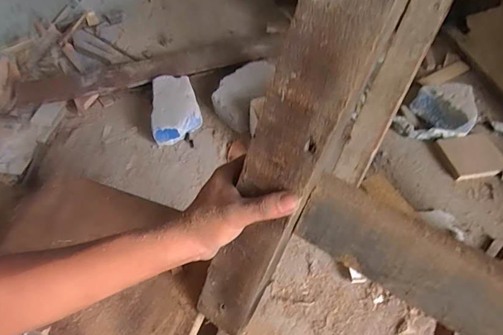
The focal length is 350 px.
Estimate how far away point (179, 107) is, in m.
0.876
